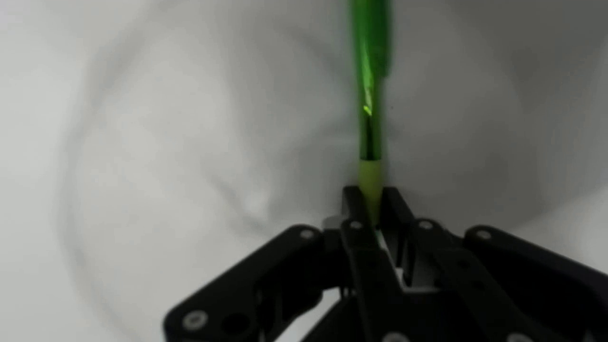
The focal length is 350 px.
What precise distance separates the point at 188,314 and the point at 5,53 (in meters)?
0.129

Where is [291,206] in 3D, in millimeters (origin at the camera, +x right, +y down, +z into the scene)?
(-7, 16, 161)

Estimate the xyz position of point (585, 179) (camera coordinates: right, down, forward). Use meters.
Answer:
(0.132, 0.003, 0.166)

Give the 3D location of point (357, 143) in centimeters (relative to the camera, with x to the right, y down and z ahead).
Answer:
(2.2, -1.3, 15.2)

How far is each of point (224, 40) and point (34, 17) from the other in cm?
7.0

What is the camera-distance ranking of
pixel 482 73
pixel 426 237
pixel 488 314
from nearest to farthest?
pixel 488 314 < pixel 426 237 < pixel 482 73

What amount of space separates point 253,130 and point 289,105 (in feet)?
0.060

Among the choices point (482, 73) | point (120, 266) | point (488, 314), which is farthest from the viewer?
point (120, 266)

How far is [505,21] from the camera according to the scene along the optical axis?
0.455 feet

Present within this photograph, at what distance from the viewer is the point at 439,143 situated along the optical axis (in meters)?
0.154

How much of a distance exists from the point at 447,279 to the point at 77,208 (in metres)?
0.155

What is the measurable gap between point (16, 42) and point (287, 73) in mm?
104

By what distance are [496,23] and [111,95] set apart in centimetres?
15.7

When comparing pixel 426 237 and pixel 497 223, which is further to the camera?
pixel 497 223

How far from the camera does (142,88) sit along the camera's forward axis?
5.53 inches

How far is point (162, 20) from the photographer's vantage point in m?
0.133

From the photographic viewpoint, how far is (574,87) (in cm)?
14.9

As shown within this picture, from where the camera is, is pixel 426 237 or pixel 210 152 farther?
pixel 210 152

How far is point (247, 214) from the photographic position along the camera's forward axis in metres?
0.162

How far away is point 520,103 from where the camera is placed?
150 millimetres

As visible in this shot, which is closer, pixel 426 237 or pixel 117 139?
pixel 426 237

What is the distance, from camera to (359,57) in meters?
0.139

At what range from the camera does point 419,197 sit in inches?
6.40
